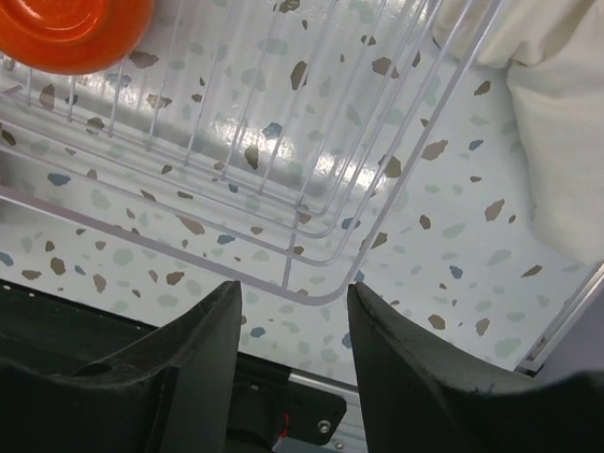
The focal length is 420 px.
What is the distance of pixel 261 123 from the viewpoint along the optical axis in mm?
326

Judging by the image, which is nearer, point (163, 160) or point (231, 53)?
point (231, 53)

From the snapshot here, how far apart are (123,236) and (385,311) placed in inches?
7.35

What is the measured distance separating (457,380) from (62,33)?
24.8 cm

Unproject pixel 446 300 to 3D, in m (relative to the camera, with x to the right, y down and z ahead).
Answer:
(0.133, 0.068, 0.388)

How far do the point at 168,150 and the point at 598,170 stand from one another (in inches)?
12.18

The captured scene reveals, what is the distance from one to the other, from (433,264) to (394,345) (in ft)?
0.994

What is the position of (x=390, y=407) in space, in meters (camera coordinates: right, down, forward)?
(0.017, 0.036, 0.083)

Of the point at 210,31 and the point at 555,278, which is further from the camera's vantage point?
the point at 555,278

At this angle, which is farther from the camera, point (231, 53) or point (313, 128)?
point (313, 128)

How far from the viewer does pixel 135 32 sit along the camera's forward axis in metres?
0.252

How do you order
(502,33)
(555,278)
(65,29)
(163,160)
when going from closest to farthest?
(65,29)
(502,33)
(163,160)
(555,278)

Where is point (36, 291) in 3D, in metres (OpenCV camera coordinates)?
(-0.260, 0.063, 0.405)

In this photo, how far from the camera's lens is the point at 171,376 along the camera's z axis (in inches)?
2.73

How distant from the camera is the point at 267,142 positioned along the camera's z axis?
33.2cm

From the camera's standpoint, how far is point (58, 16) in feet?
0.703

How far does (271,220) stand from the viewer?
0.360 meters

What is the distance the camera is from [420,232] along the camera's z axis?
14.17 inches

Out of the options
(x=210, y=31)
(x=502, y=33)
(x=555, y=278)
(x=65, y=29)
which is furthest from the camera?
(x=555, y=278)

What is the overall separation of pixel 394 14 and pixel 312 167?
122mm

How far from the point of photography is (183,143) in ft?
1.101

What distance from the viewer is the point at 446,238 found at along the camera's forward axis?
14.21 inches

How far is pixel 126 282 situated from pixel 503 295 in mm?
349
